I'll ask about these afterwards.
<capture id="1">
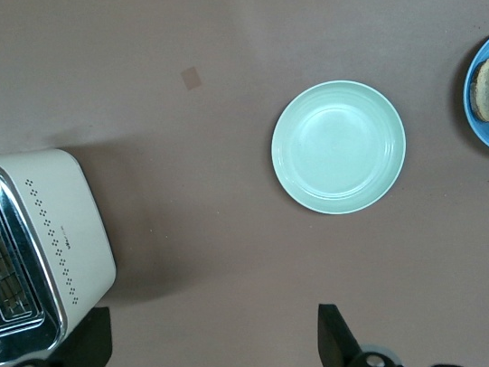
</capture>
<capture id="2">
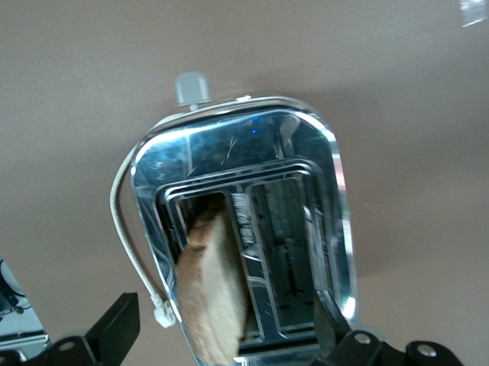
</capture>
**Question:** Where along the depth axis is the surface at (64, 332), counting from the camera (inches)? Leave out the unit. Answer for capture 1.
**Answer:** 16.4

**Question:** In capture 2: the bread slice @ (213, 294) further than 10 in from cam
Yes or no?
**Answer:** No.

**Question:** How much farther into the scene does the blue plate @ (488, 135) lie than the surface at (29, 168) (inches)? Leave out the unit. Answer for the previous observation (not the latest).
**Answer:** 3.9

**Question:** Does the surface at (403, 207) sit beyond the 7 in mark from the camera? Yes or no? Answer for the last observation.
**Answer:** Yes.

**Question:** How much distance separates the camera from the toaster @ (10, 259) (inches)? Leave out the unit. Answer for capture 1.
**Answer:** 15.7

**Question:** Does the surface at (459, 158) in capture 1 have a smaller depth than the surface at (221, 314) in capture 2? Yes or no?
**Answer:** No.

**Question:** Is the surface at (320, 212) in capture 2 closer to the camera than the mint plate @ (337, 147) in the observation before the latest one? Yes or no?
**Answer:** Yes.

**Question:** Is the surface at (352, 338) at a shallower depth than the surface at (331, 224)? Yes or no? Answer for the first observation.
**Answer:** Yes.

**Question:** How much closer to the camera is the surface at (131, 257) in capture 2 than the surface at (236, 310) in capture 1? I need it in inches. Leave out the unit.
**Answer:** 6.3

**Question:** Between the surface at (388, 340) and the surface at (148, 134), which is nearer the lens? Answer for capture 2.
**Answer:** surface at (148, 134)

